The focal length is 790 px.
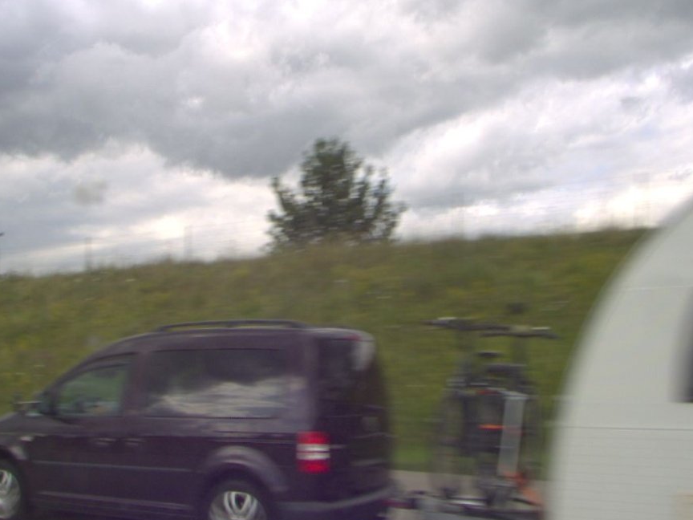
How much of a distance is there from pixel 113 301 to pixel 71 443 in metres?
21.1

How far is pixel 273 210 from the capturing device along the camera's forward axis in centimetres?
3395

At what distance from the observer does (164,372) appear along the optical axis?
6418mm

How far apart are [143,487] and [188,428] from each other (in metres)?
0.66

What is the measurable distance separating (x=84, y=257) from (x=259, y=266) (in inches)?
371

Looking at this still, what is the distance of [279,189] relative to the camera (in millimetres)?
32734

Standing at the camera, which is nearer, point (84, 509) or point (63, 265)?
point (84, 509)

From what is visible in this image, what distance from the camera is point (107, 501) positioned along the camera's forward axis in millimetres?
6419

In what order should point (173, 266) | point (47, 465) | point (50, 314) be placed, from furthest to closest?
point (173, 266) → point (50, 314) → point (47, 465)

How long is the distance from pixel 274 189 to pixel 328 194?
7.48 feet

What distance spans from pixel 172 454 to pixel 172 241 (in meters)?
24.4

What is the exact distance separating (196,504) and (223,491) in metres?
0.27

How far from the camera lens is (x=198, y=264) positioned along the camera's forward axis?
1133 inches

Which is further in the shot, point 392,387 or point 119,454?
point 119,454

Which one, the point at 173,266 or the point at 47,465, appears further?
the point at 173,266

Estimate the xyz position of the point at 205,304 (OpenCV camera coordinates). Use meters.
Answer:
(-4.51, 1.34, 24.71)

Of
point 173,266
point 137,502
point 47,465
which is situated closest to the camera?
point 137,502

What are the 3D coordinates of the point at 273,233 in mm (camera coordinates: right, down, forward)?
(-3123, -1073, 33240)

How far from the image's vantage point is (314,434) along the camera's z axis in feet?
18.4

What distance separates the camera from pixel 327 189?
3319cm

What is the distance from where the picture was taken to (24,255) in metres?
33.5

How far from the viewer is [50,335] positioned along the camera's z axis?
25395 millimetres

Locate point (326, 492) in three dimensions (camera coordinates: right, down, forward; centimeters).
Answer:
(-15, 159, 551)
